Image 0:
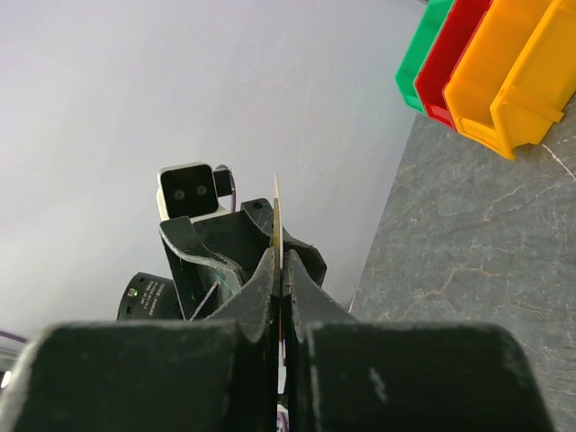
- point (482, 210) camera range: 44 centimeters
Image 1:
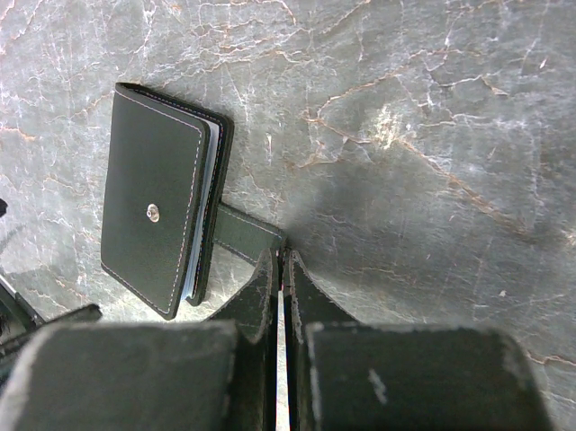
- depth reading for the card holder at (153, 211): 17 centimeters
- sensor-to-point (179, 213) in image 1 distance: 16 centimeters
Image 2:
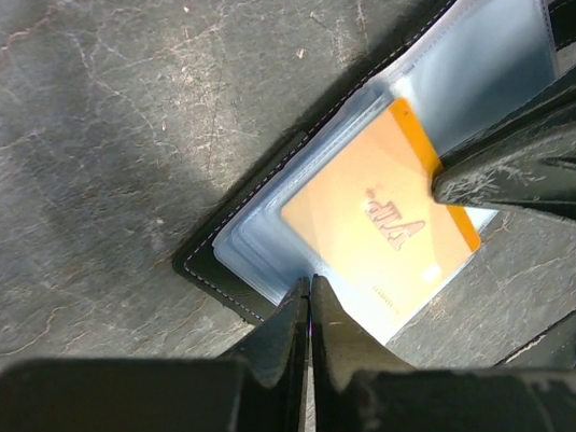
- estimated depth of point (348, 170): 14 centimeters
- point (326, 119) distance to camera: 14 centimeters
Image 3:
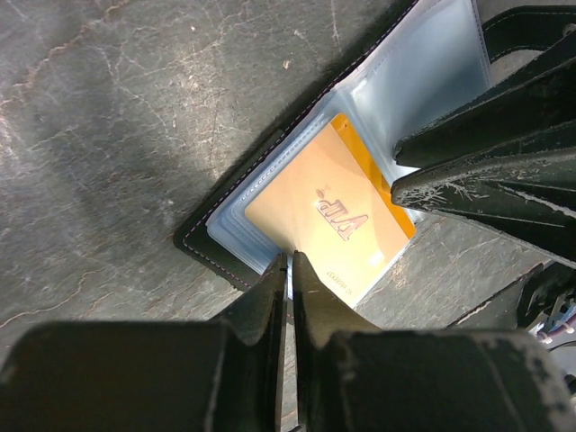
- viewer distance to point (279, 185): 13 centimeters
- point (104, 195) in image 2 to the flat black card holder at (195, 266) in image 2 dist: 3 centimeters
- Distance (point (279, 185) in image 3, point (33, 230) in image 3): 8 centimeters
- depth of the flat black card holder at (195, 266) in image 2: 13 centimeters
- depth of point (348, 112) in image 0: 76 centimeters
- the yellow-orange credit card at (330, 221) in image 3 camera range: 15 centimeters
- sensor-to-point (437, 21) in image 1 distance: 11 centimeters
